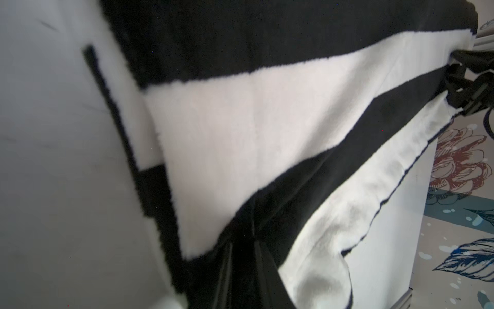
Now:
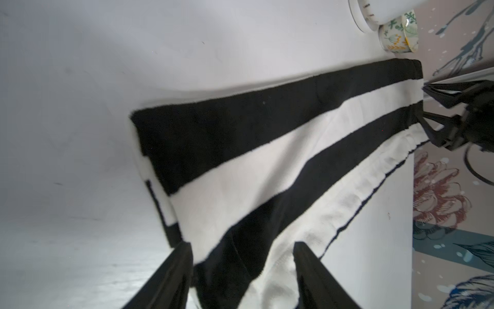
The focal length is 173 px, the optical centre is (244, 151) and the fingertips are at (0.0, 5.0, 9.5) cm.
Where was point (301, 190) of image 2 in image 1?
[352, 146]
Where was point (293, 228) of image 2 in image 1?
[337, 196]
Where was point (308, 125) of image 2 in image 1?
[379, 47]
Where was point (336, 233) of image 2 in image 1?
[379, 207]
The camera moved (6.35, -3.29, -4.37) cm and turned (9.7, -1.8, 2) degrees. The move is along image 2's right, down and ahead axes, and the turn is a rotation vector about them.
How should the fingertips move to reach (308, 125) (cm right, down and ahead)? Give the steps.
Same point in image 1: (379, 47)
Lens distortion: small
Corrected for the turn = (379, 47) rotated by (-9.7, 1.8, -2) degrees = (373, 77)
Shift in x = 373 - 308 = 65 px
Pixels from centre = 373 - 244 = 129 px
Depth = (focal length * move right - pixels from centre * move ahead) / shift = (173 * 6.35 - 129 * (-4.37)) / 65 = (1098.55 - (-563.73)) / 65 = 1662.28 / 65 = 25.6 cm
Right of the camera: about 9.5 cm
Down from the camera: about -3.6 cm
Offset = (right, down, depth) - fingertips = (9.5, -3.6, 25.6) - (0.0, 5.0, 9.5) = (9.5, -8.6, 16.1) cm
Would the fingertips close on that exact spot? no
